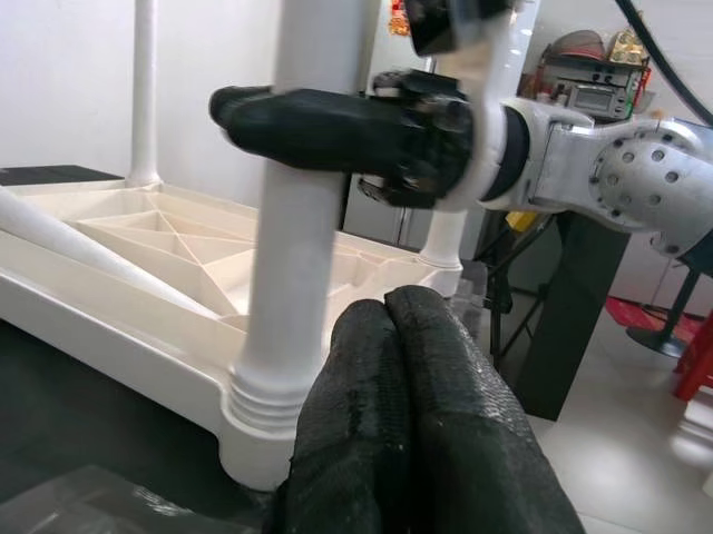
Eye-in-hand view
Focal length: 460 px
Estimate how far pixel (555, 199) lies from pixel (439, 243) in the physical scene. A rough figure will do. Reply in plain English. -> Around 288 mm.
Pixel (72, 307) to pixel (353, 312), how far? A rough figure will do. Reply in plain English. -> Looks like 276 mm.
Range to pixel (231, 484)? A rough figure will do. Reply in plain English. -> Approximately 235 mm.
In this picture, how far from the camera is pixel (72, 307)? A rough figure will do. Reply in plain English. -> Approximately 292 mm.
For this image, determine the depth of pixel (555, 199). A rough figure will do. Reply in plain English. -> About 251 mm.
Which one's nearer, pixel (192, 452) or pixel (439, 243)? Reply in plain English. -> That would be pixel (192, 452).
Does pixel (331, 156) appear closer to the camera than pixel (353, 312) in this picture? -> no
